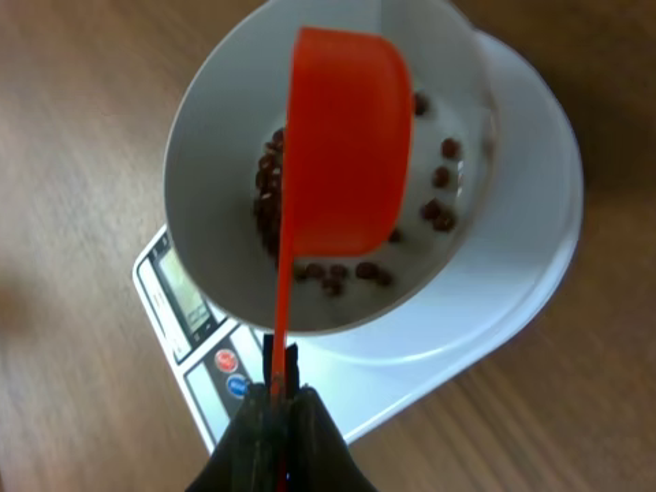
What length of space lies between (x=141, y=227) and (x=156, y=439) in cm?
13.4

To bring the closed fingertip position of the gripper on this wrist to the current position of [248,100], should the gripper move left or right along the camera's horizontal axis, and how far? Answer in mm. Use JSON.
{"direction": "left", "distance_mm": 25}

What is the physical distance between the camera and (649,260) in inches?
6.94

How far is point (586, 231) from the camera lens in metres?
0.19

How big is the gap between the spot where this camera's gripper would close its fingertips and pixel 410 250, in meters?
0.09

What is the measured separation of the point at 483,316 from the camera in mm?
161

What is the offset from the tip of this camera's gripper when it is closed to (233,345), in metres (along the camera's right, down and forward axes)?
(-0.040, 0.015, 0.127)

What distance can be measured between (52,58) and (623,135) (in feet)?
1.38

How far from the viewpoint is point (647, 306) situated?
0.17 metres

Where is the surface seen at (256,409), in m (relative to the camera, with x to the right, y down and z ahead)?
(-0.013, 0.029, 0.078)

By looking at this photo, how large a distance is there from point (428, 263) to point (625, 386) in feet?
0.30

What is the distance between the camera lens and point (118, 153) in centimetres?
31.1

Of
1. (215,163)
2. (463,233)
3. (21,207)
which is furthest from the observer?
(21,207)

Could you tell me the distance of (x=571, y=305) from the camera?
0.18 m

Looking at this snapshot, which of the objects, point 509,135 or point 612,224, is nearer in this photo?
point 509,135

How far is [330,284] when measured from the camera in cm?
17.3

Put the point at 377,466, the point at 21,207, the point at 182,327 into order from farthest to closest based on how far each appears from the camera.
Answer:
1. the point at 21,207
2. the point at 182,327
3. the point at 377,466

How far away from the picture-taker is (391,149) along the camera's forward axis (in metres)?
0.10

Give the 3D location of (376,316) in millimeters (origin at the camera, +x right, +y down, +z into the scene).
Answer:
(13, 20, 127)

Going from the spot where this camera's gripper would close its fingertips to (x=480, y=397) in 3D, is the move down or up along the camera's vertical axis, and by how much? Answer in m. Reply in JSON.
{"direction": "down", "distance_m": 0.029}

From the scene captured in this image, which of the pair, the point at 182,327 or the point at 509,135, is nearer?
the point at 509,135

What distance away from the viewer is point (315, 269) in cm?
17.7

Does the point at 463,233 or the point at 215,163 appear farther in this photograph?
the point at 215,163

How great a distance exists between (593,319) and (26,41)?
0.49m

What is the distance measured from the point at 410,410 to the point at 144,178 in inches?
8.81

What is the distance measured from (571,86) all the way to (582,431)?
140mm

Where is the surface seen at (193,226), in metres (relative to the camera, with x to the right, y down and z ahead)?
(-0.053, -0.008, 0.169)
